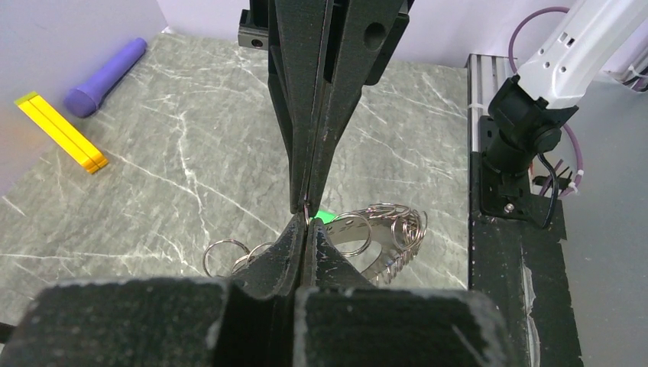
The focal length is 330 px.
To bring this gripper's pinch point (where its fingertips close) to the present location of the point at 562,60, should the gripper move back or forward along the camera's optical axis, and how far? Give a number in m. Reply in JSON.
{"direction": "forward", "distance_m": 0.204}

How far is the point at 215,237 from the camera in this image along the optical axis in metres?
0.463

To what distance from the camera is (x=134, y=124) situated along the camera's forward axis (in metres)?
0.598

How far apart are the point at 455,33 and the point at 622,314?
542 mm

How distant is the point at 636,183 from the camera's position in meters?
0.490

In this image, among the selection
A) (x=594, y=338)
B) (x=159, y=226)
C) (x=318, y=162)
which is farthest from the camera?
(x=159, y=226)

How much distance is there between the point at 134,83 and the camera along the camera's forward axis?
2.180ft

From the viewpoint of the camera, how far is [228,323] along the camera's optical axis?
0.036 metres

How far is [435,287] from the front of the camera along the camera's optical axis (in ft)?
1.362

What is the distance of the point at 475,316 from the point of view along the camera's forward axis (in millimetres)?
32

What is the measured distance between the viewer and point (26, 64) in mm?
522

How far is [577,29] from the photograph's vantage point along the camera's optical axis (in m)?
0.336

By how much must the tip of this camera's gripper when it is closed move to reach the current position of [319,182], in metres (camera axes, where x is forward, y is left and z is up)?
(-0.004, -0.004, 0.019)

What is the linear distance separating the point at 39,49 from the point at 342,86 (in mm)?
652

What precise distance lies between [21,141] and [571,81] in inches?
30.86

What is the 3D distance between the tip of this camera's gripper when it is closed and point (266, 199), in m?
0.356

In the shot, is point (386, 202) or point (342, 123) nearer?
point (342, 123)

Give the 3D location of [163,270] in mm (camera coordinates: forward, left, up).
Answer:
(438, 213, -113)

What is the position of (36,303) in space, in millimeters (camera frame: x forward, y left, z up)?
(33, 29, -12)

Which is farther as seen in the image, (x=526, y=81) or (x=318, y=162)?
(x=526, y=81)

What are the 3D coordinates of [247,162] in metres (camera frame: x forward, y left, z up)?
(0.539, 0.123, 0.038)

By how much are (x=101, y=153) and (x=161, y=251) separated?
0.202 meters

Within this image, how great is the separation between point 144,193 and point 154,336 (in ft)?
1.792

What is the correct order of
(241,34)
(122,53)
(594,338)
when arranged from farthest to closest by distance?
(122,53) > (594,338) > (241,34)

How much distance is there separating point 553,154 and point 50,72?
2.790 ft

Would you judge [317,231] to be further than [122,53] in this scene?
No

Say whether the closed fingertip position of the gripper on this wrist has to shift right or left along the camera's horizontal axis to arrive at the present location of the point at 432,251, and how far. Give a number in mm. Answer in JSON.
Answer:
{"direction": "right", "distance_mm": 152}
